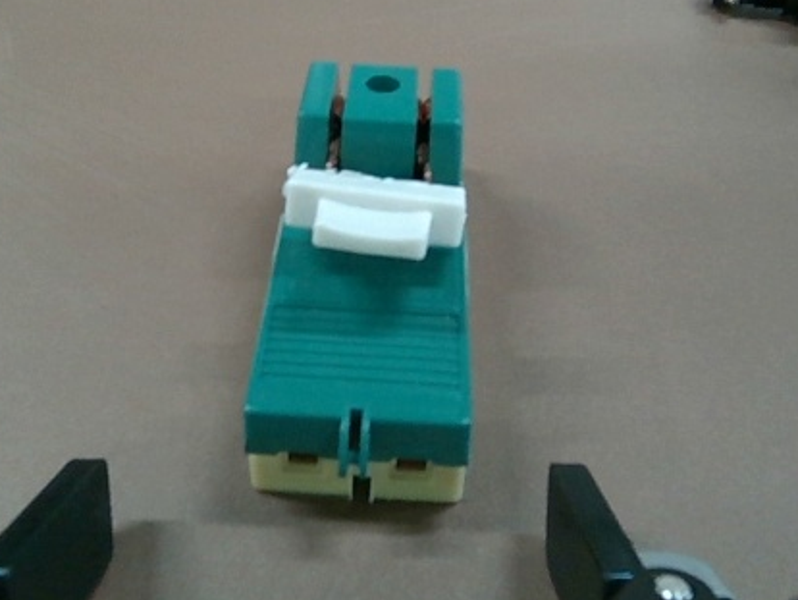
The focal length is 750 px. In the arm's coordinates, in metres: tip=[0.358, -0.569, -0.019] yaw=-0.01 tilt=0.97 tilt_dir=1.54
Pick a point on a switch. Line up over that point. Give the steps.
Switch: at (365, 332)
Going straight down, the gripper lands at: (331, 507)
Error right in the picture ≈ 0.007 m
Error up in the picture ≈ 0.016 m
Picture right, in the arm's axes = (cos(yaw), sin(yaw)) = (cos(-0.01), sin(-0.01)) = (1.000, -0.010)
Picture up, in the arm's axes = (-sin(yaw), cos(yaw)) = (0.010, 1.000)
Move = error right × picture right + error up × picture up = 0.007 × (1.000, -0.010) + 0.016 × (0.010, 1.000) = (0.007, 0.016) m
Target = tip + move = (0.358, -0.569) + (0.007, 0.016) = (0.365, -0.553) m
Length of the move = √(0.007² + 0.016²) = 0.017 m
Lined up before the move (within 0.02 m)? 0.017 < 0.02, so yes
